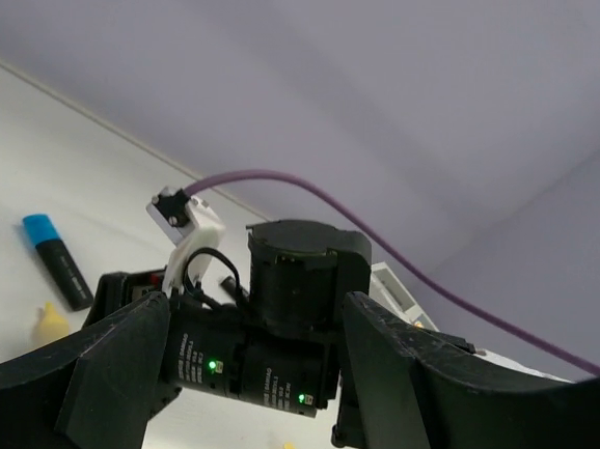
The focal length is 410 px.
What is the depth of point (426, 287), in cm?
106.7
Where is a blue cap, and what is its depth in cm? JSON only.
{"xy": [41, 230], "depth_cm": 38.1}
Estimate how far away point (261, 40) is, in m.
0.599
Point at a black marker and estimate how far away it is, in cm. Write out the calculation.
Pixel: (54, 254)
Edge pixels: (47, 267), (69, 254)
Apparent span = sqrt((69 - 47)**2 + (267 - 254)**2) = 26 px
True span ~ 2.2 cm
Distance = focal length * true span / apparent span = 410 * 2.2 / 26 = 34.7 cm
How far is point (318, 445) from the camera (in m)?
0.478
